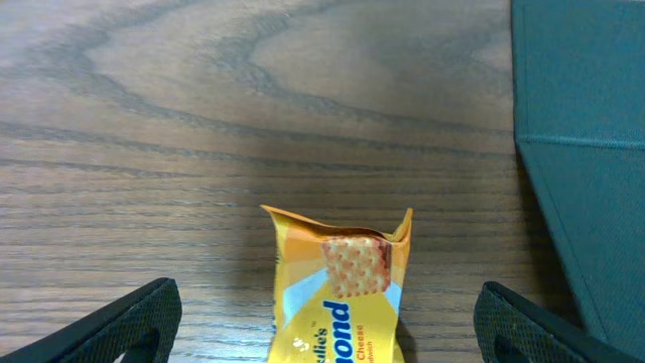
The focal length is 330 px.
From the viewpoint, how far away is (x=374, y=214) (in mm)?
149

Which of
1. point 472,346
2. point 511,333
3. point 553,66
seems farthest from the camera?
point 553,66

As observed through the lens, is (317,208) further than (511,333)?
Yes

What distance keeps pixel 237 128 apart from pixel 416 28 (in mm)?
103

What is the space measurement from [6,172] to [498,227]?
0.231 m

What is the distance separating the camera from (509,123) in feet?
0.513

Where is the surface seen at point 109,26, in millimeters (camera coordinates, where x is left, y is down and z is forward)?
(112, -81, 168)

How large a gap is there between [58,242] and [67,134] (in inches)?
2.03

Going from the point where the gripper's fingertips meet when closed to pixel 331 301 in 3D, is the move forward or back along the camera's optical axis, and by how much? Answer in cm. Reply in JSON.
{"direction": "forward", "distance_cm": 1.9}

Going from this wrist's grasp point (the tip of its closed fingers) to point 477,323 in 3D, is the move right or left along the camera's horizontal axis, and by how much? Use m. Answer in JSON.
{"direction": "right", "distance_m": 0.045}

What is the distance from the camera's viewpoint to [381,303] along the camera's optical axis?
0.374ft

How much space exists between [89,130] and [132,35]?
0.175ft

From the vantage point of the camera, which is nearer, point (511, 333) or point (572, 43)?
point (511, 333)

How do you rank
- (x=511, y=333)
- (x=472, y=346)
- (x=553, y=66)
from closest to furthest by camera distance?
(x=511, y=333)
(x=472, y=346)
(x=553, y=66)

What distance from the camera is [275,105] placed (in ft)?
0.521

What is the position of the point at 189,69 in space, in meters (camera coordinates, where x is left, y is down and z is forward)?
(0.068, -0.057, 0.163)

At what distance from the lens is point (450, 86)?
0.160 meters

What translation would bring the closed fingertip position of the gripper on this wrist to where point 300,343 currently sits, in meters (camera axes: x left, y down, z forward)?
(0.008, 0.022, 0.018)

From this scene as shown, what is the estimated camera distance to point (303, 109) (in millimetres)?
158

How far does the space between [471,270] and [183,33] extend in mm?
180

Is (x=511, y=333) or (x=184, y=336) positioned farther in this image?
(x=184, y=336)

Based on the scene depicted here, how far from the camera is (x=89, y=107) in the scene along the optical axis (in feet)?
0.524

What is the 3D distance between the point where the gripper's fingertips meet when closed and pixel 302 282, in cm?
2.3

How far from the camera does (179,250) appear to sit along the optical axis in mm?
146

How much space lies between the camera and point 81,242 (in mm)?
147

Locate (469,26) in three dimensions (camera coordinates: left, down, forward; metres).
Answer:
(-0.073, -0.079, 0.166)

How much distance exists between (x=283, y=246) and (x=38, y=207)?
123mm
